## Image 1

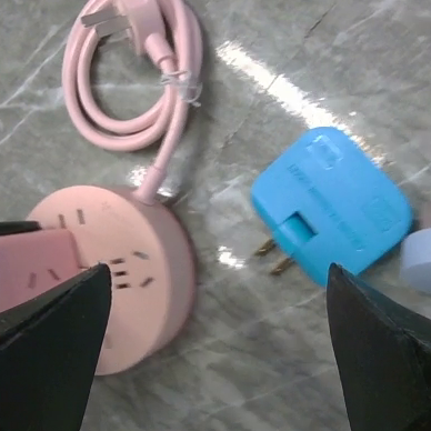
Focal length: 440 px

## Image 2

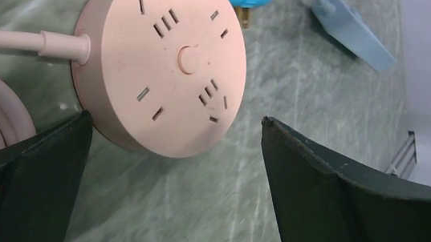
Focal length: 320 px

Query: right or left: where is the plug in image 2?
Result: right
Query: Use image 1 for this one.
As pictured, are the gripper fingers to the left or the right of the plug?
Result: left
